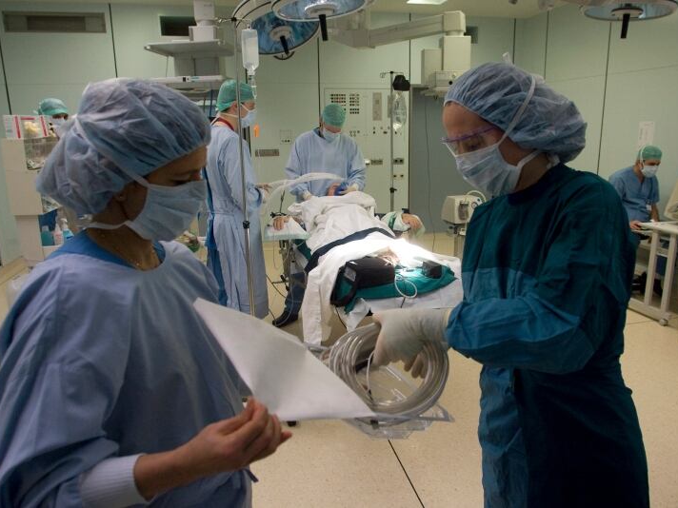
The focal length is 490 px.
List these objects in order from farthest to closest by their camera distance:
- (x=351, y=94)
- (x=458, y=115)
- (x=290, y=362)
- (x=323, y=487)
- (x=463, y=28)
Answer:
(x=351, y=94)
(x=463, y=28)
(x=323, y=487)
(x=458, y=115)
(x=290, y=362)

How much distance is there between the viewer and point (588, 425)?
105 cm

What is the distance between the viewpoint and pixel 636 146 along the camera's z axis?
4.96m

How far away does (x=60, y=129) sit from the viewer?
91 centimetres

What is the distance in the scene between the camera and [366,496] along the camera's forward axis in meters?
2.14

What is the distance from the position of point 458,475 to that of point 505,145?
1.69 metres

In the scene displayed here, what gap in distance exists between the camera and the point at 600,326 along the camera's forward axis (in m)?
0.91

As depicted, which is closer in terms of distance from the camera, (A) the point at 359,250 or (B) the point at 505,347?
(B) the point at 505,347

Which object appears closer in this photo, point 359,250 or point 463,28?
point 359,250

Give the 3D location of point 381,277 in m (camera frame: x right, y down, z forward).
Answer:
(0.21, 0.12, 2.43)

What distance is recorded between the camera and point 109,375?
0.75 metres

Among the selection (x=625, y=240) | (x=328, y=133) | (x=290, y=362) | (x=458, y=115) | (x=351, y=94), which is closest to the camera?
(x=290, y=362)

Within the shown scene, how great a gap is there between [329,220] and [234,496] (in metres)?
2.44

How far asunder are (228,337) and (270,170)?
5532 mm

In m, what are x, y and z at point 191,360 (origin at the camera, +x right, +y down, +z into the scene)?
(-0.28, 0.20, 0.93)

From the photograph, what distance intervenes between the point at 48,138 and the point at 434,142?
4858 millimetres

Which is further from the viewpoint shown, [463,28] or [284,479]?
[463,28]

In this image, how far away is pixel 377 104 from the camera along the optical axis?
6212mm

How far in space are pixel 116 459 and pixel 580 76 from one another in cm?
624

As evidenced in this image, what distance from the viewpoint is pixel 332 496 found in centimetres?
215

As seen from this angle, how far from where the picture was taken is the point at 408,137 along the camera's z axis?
6416 mm

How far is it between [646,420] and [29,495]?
9.53 feet

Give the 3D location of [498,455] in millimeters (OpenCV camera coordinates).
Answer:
(391, 493, 1198)
